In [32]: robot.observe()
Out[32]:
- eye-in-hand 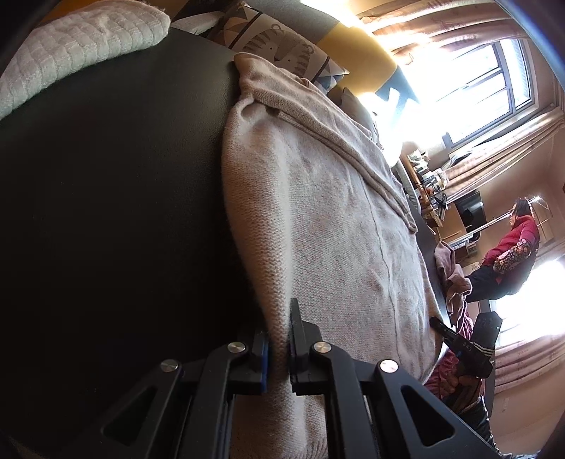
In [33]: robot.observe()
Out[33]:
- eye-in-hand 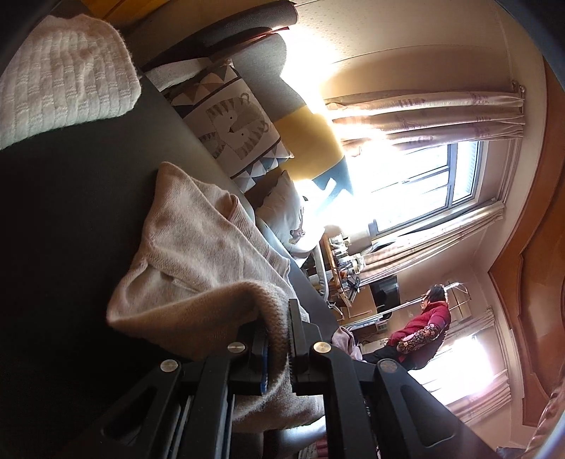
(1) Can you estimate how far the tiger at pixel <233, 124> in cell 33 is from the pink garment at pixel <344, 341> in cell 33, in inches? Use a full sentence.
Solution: Measured in 3D, the distance from the pink garment at pixel <344, 341> in cell 33 to the tiger at pixel <233, 124> in cell 33 is 39.0 inches.
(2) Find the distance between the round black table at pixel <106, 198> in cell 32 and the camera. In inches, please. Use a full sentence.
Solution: The estimated depth of the round black table at pixel <106, 198> in cell 32 from the camera is 3.7 inches.
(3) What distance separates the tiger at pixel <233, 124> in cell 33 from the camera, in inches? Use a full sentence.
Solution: The z-distance from the camera to the tiger at pixel <233, 124> in cell 33 is 28.0 inches.
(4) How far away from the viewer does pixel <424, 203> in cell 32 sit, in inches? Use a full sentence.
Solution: From the lens, pixel <424, 203> in cell 32 is about 47.7 inches away.
